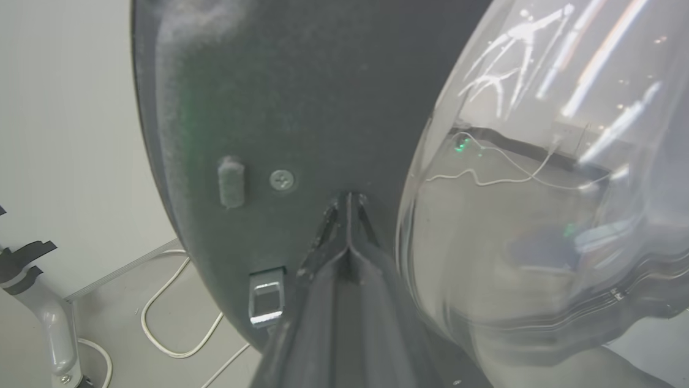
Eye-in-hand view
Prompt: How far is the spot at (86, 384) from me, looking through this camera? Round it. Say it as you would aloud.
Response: fifty-five centimetres

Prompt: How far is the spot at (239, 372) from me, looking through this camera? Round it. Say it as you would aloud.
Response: fifty-eight centimetres

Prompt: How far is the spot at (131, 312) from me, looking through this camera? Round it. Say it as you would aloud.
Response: seventy centimetres

